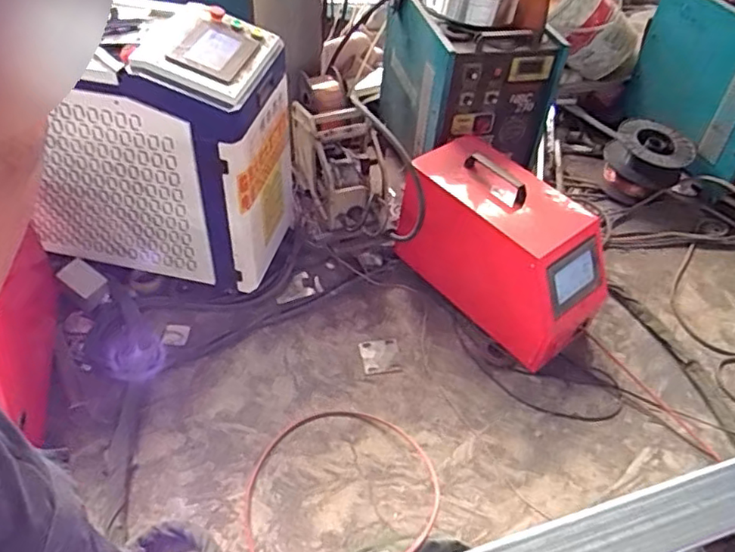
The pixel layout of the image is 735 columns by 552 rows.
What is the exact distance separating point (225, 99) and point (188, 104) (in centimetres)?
7.8

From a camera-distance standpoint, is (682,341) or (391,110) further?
(391,110)

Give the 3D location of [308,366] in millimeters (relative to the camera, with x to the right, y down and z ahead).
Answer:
(-156, 235, 1601)

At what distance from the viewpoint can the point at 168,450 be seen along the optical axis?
141.4 centimetres

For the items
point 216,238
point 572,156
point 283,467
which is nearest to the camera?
point 283,467

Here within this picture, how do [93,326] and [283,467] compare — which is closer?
[283,467]

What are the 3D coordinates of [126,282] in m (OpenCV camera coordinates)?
(-0.678, 0.018, 1.685)

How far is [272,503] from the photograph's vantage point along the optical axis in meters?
1.349

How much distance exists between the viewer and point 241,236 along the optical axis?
1548mm

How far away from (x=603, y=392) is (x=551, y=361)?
148mm

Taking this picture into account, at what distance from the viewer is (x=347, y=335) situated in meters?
1.689

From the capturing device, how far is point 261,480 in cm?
138.0

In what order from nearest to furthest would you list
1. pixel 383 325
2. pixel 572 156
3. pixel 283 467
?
pixel 283 467 < pixel 383 325 < pixel 572 156

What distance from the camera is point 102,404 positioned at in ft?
4.870

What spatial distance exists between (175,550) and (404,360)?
0.707m

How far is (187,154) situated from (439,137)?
2.747ft

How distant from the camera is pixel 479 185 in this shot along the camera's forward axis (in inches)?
64.03

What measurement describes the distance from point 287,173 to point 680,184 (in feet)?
4.465

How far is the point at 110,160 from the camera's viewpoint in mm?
1413

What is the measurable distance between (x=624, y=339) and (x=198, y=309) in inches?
47.16

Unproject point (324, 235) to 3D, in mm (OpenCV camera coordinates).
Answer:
(-134, -124, 1818)

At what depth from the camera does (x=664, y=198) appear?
2.116 m

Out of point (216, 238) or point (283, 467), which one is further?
point (216, 238)
